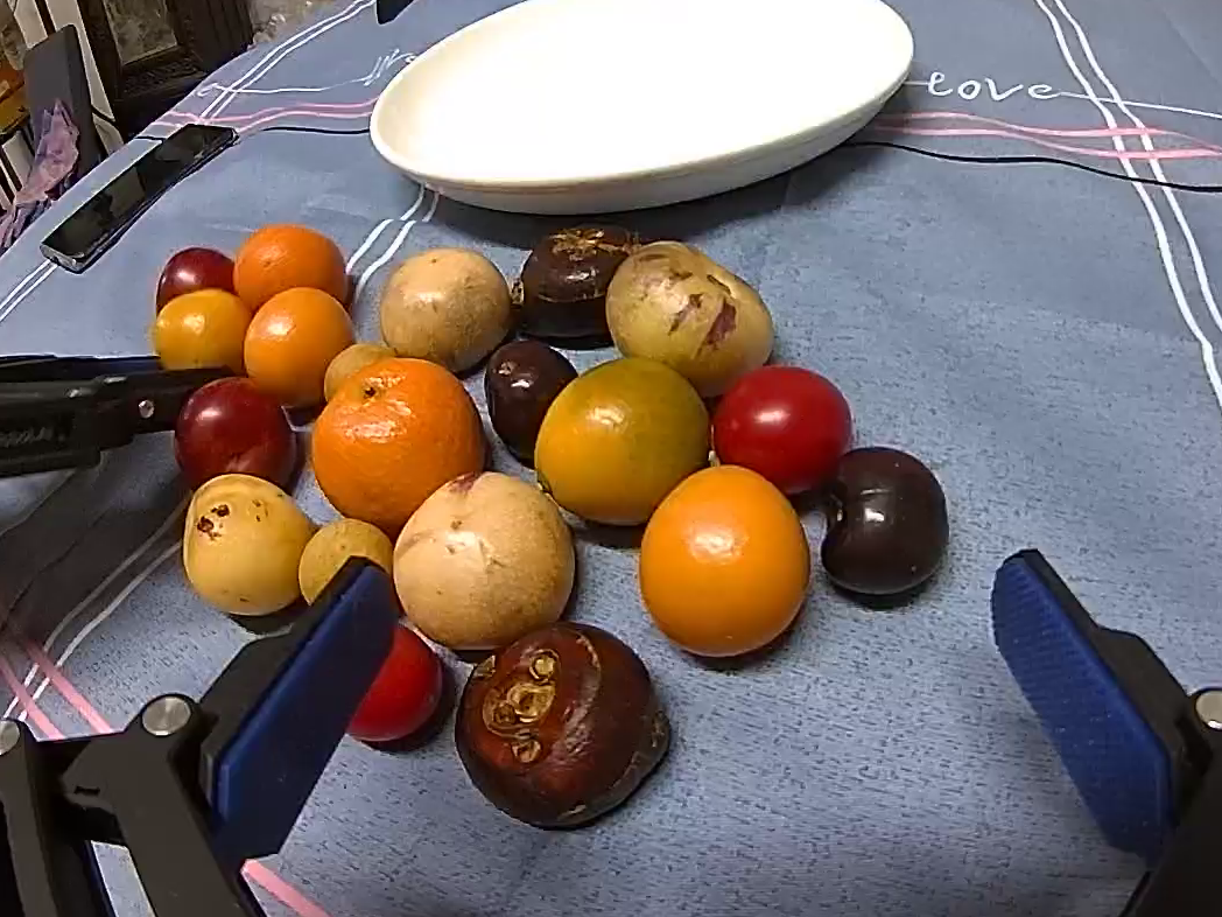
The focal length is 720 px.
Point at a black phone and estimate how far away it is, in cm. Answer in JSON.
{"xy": [95, 228], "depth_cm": 34.1}
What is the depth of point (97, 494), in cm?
19.0
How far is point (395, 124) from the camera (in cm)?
30.6
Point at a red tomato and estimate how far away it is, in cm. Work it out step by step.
Location: (780, 422)
Edges: (723, 397), (843, 452)
Size in the image = √((843 − 723)² + (452 − 397)²) = 132 px
Physical size ≈ 3.0 cm
Distance = focal length × physical size / size in the image = 720 × 3.0 / 132 = 16.4 cm
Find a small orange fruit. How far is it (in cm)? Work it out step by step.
Location: (722, 550)
Edges: (660, 628), (787, 501)
Size in the image = √((787 − 660)² + (628 − 501)²) = 180 px
Physical size ≈ 3.5 cm
Distance = focal length × physical size / size in the image = 720 × 3.5 / 180 = 14.0 cm
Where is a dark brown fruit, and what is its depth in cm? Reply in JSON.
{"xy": [561, 723], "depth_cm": 11.4}
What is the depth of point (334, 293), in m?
0.23
